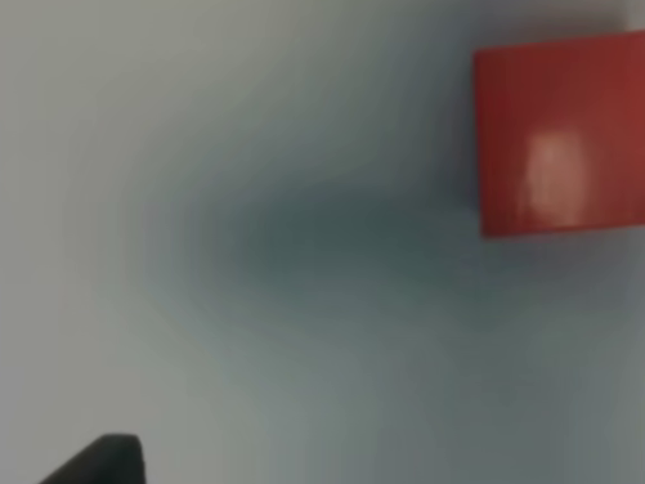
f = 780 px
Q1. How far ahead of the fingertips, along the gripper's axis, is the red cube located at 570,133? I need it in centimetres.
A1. 6.7 centimetres.

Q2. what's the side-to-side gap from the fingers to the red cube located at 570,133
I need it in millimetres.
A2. Right: 35 millimetres.

